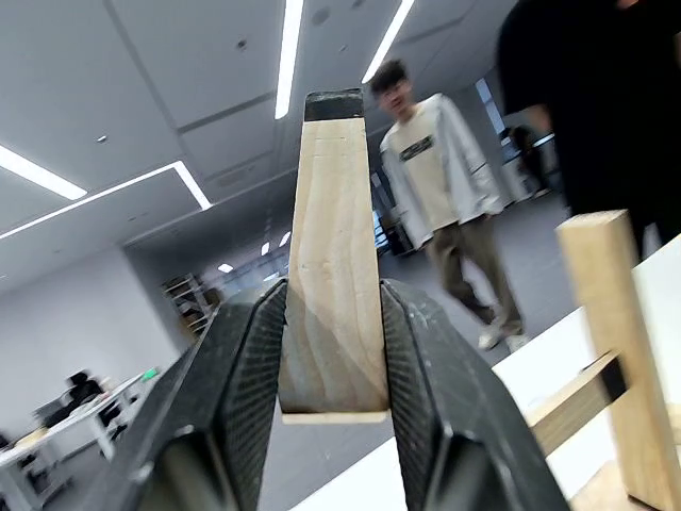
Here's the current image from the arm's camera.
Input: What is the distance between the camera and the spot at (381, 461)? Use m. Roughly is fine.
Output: 0.46 meters
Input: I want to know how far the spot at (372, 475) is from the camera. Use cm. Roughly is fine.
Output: 45 centimeters
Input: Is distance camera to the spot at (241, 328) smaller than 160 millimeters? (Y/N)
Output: Y
